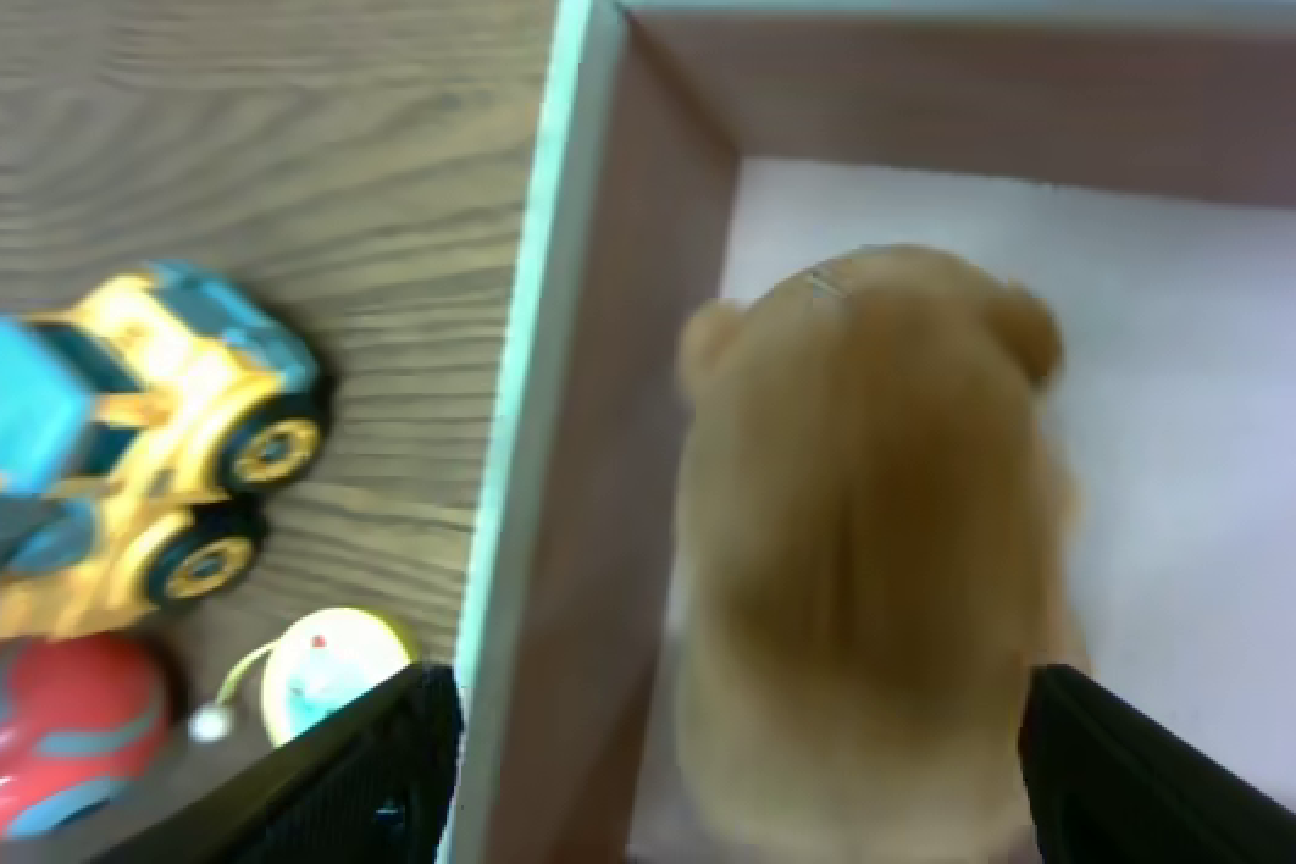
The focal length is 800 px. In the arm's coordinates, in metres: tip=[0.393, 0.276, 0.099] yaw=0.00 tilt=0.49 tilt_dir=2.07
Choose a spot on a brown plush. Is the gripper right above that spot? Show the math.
Brown plush: at (877, 494)
Spot straight below the gripper: (772, 647)
Offset right in the picture: about 0.016 m
Offset up in the picture: about 0.024 m
Picture right, in the arm's axes = (cos(yaw), sin(yaw)) = (cos(0.00), sin(0.00)) = (1.000, 0.000)
Picture up, in the arm's axes = (-sin(yaw), cos(yaw)) = (0.000, 1.000)
Move = offset right * picture right + offset up * picture up = 0.016 * (1.000, 0.000) + 0.024 * (0.000, 1.000) = (0.016, 0.024) m
Goal = tip + move = (0.393, 0.276) + (0.016, 0.024) = (0.409, 0.300) m
Length of the move = sqrt(0.016^2 + 0.024^2) = 0.029 m
Lined up (within 0.02 m)? 0.029 >= 0.02, so no
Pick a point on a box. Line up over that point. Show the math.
Box: at (1219, 164)
Spot straight below the gripper: (772, 647)
Offset right in the picture: about 0.078 m
Offset up in the picture: about 0.086 m
Picture right, in the arm's axes = (cos(yaw), sin(yaw)) = (cos(0.00), sin(0.00)) = (1.000, 0.000)
Picture up, in the arm's axes = (-sin(yaw), cos(yaw)) = (0.000, 1.000)
Move = offset right * picture right + offset up * picture up = 0.078 * (1.000, 0.000) + 0.086 * (0.000, 1.000) = (0.078, 0.086) m
Goal = tip + move = (0.393, 0.276) + (0.078, 0.086) = (0.471, 0.362) m
Length of the move = sqrt(0.078^2 + 0.086^2) = 0.116 m
Lined up before moving (within 0.02 m)? 0.116 >= 0.02, so no
